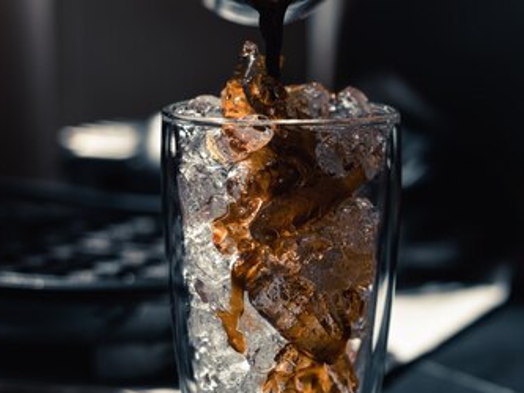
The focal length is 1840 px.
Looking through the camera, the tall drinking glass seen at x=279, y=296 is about 67cm away.
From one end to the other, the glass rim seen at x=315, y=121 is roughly 9cm.
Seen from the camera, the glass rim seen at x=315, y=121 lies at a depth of 66cm.
